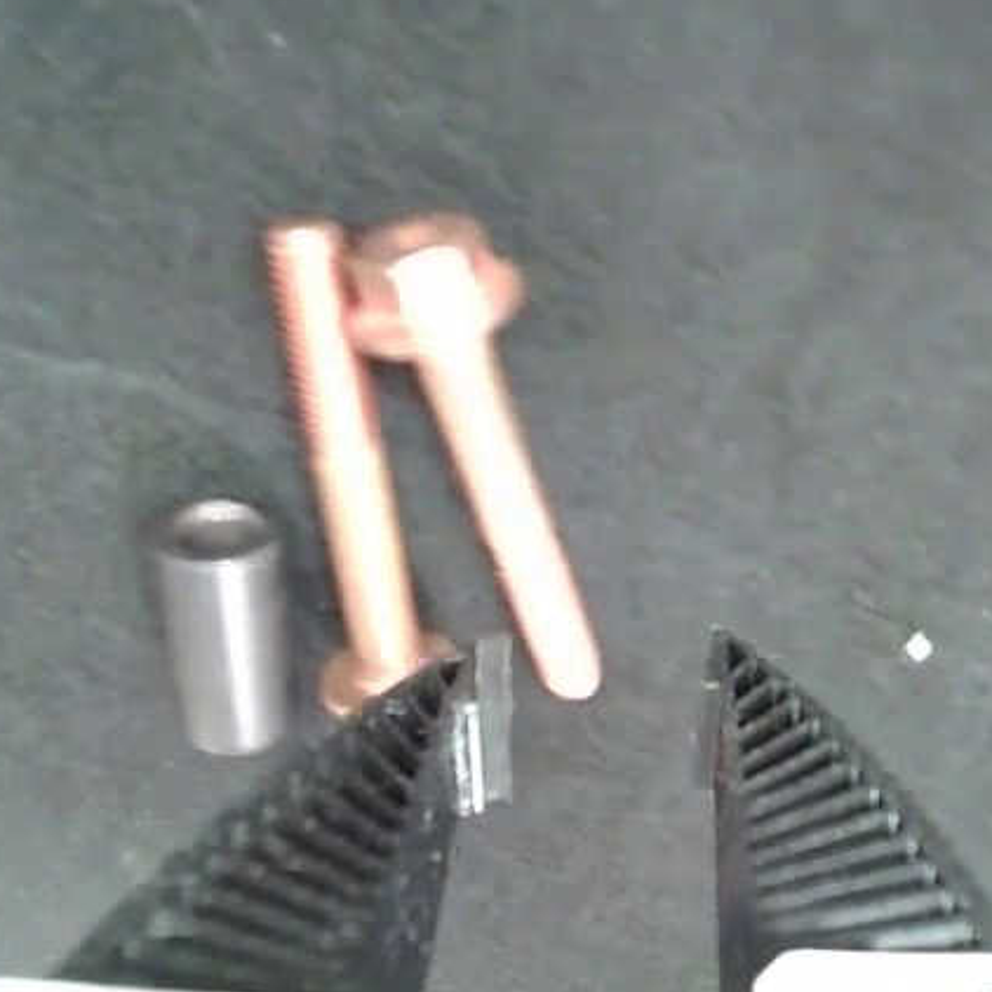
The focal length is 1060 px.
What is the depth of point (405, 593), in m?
0.153
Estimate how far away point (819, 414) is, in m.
0.140
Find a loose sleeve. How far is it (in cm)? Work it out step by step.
Position in the image: (226, 628)
Edge pixels: (166, 637), (284, 617)
Span in pixels = sqrt((284 - 166)^2 + (637 - 617)^2) = 120 px
Physical span ≈ 1.8 cm
Depth = focal length * physical span / span in pixels = 1060 * 1.8 / 120 = 15.9 cm
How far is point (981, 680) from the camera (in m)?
0.164
